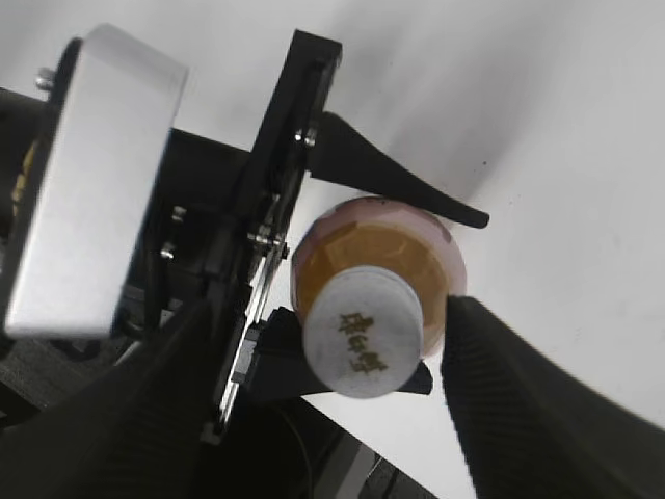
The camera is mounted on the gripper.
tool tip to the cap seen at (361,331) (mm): 8
